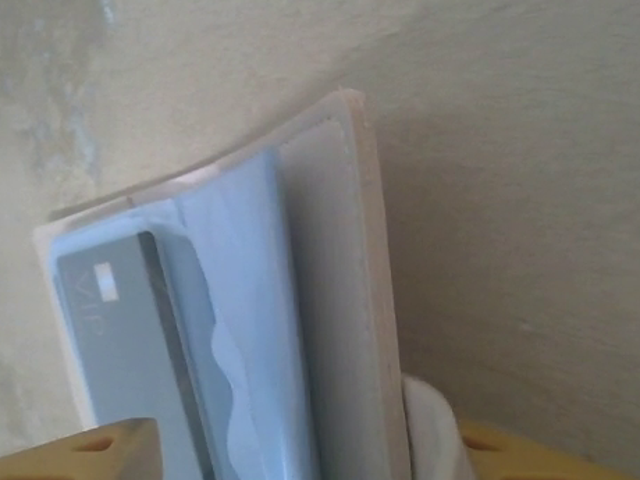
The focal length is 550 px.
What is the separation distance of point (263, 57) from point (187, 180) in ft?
0.13

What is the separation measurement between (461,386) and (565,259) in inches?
1.27

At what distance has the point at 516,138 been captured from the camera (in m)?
0.09

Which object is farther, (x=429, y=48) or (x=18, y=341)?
(x=18, y=341)

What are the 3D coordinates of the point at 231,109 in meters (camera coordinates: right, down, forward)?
(-0.021, -0.030, 0.127)

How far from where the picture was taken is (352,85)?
4.21 inches

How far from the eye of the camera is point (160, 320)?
0.456 feet

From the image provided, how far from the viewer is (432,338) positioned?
10.8 centimetres

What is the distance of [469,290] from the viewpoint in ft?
0.33

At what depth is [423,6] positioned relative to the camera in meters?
0.10

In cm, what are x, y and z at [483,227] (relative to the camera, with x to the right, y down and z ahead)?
(2.8, -0.2, 9.8)

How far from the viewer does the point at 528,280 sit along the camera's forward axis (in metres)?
0.10

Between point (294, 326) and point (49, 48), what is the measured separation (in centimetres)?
13.0

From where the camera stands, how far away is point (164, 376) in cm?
14.3

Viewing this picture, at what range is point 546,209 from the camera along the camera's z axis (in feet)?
0.30

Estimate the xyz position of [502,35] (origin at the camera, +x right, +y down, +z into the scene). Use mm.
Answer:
(29, -32, 89)

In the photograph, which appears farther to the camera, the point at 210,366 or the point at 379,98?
the point at 210,366

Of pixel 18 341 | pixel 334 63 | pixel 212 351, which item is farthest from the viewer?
pixel 18 341

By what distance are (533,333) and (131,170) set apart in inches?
4.53

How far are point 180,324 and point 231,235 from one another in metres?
0.04

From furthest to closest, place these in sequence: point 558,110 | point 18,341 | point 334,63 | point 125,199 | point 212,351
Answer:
point 18,341 > point 125,199 > point 212,351 > point 334,63 > point 558,110

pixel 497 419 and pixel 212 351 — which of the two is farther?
pixel 212 351

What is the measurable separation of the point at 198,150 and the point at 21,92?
0.09 meters
